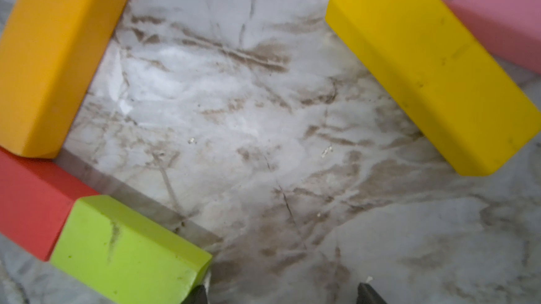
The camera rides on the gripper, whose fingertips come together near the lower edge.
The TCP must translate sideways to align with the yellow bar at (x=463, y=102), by 6.8 cm to the right.
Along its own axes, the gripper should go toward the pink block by 9.1 cm to the right and 10.0 cm up.
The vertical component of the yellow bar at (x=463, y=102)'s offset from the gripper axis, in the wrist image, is 7.6 cm up.
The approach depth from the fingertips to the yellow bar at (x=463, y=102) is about 2.1 cm.
